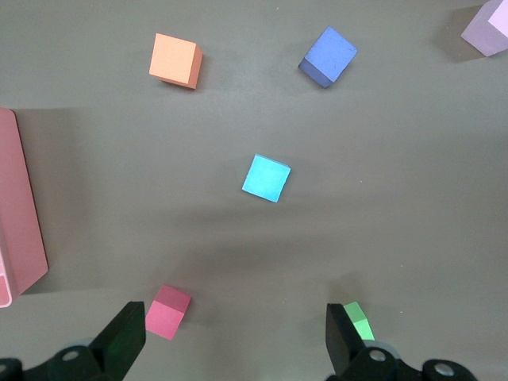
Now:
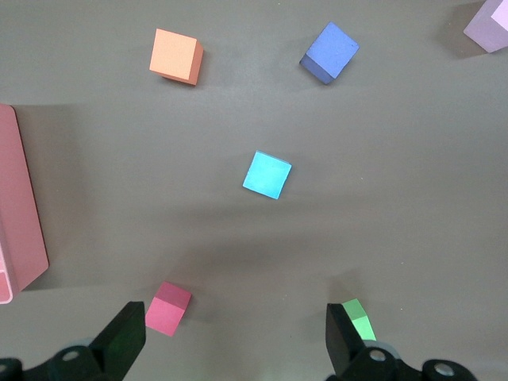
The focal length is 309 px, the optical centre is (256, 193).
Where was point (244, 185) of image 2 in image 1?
[244, 188]
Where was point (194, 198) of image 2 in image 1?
[193, 201]
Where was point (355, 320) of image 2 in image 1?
[354, 322]
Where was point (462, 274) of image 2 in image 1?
[461, 277]
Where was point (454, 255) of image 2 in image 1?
[453, 258]
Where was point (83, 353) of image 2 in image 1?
on the gripper
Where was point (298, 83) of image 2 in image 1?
[297, 87]
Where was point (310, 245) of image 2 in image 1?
[310, 248]
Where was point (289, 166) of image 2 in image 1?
[288, 169]
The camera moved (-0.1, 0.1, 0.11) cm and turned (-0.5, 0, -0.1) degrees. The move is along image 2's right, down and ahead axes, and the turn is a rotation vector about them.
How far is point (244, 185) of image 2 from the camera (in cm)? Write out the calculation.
Match in image 1: (244, 188)
Lens distortion: small
Without the rotation = (244, 188) rotated by (0.5, 0, 0.1) degrees = (244, 185)
Disparity in x = 244 - 244 = 0 px, too small to triangulate
Estimated depth ≈ 49.3 cm
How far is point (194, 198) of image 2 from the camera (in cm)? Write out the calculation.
Match in image 1: (193, 201)
Lens distortion: small
Without the rotation = (193, 201) rotated by (0.5, 0, 0.1) degrees = (193, 198)
Disparity in x = 193 - 194 = -1 px, too small to triangulate
Estimated depth ≈ 55.6 cm
